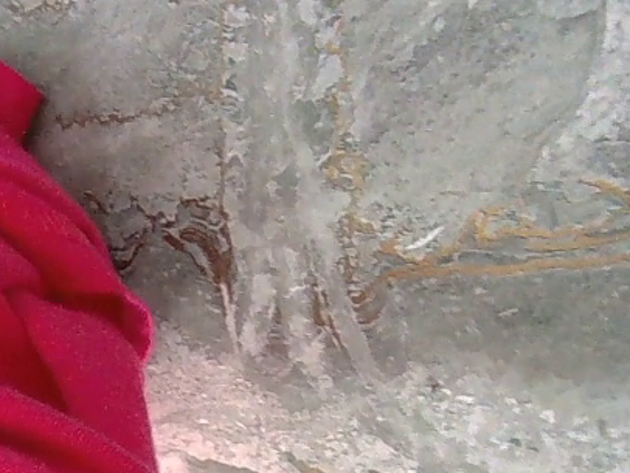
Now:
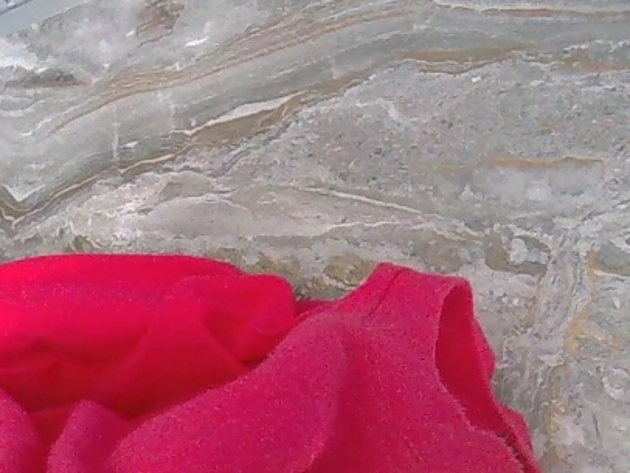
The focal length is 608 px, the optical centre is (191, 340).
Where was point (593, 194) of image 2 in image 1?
out of view
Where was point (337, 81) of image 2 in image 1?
out of view
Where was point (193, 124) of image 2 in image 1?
out of view
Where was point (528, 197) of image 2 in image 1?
out of view
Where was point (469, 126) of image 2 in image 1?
out of view
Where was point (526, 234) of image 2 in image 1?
out of view
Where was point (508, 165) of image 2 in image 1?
out of view
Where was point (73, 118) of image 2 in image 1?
out of view
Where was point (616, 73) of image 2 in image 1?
out of view
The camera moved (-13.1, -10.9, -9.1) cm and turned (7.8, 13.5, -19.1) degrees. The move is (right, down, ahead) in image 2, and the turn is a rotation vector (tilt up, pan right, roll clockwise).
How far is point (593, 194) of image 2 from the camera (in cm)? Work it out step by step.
Match in image 1: out of view, so can't triangulate
Estimated depth ≈ 26.2 cm
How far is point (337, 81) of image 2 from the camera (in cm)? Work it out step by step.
Match in image 1: out of view, so can't triangulate
Estimated depth ≈ 31.6 cm
